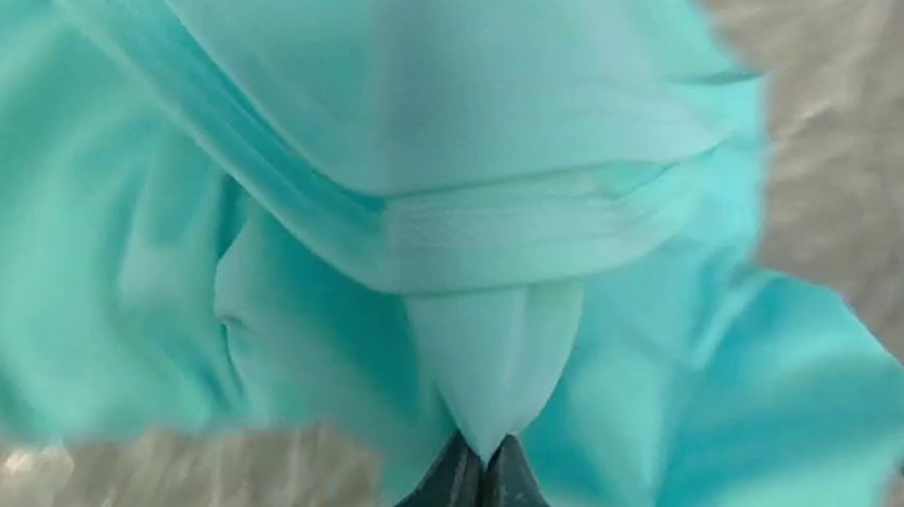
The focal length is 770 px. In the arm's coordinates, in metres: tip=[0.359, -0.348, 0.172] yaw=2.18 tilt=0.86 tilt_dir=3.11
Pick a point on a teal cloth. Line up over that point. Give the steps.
Teal cloth: at (391, 162)
Going straight down, the gripper lands at: (287, 339)
Error right in the image ≈ 0.038 m
Error up in the image ≈ 0.056 m
Image right, in the arm's axes = (cos(yaw), sin(yaw)) = (cos(2.18), sin(2.18)) = (-0.572, 0.820)
Image up, in the arm's axes = (-sin(yaw), cos(yaw)) = (-0.820, -0.572)
Move = error right · image right + error up · image up = 0.038 · (-0.572, 0.820) + 0.056 · (-0.820, -0.572) = (-0.068, -0.001) m
Target = tip + move = (0.359, -0.348) + (-0.068, -0.001) = (0.291, -0.349) m
Distance to move = √((-0.068)² + (-0.001)²) = 0.068 m
Lined up to begin with (within 0.02 m)? 0.068 ≥ 0.02, so no
